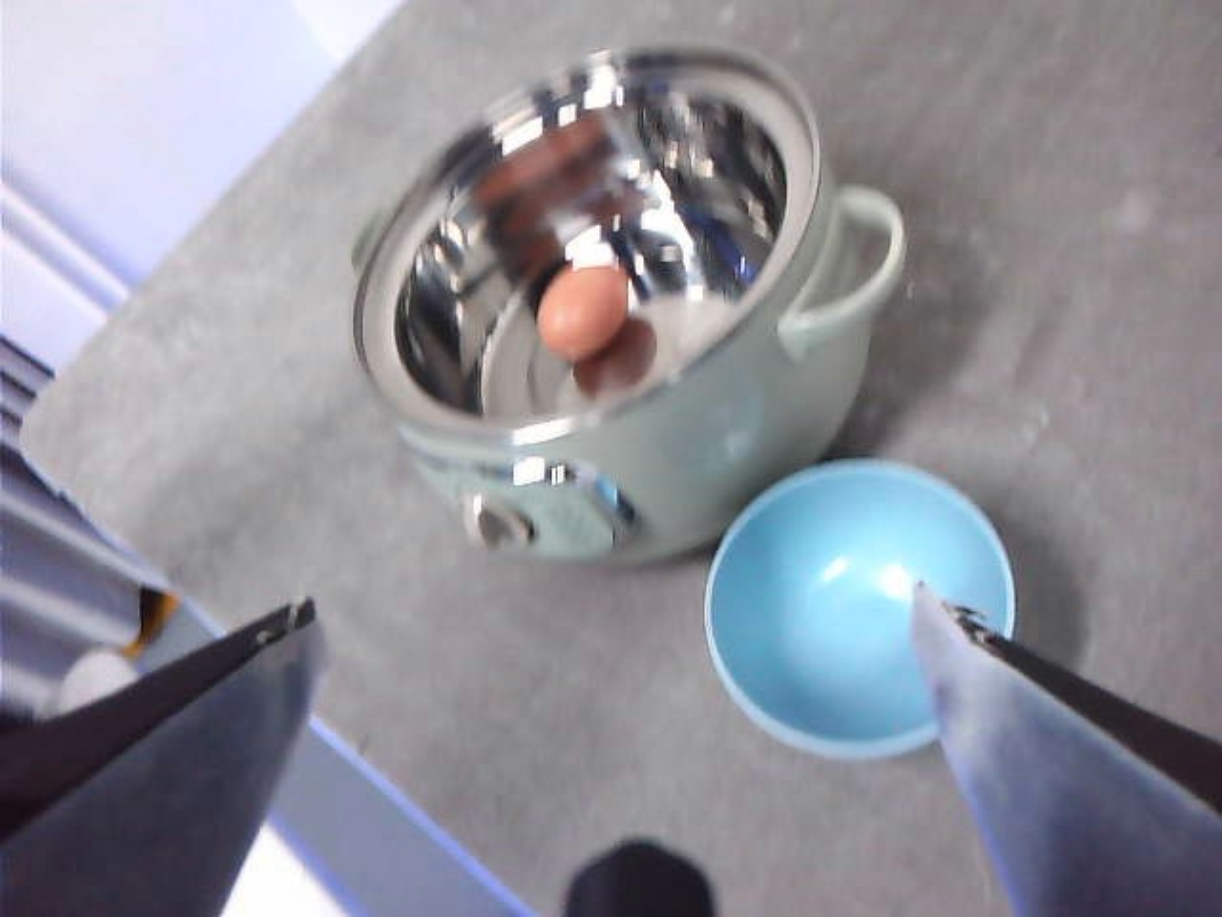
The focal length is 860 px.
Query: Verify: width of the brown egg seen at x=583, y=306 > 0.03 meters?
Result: yep
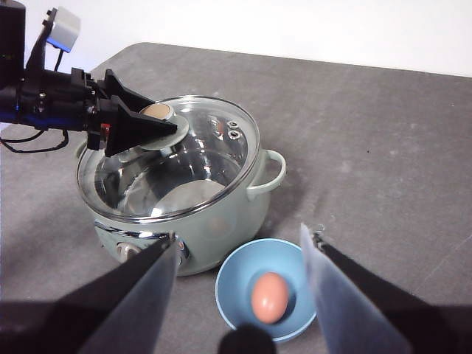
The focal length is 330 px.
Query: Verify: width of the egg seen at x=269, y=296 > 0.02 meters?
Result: yep
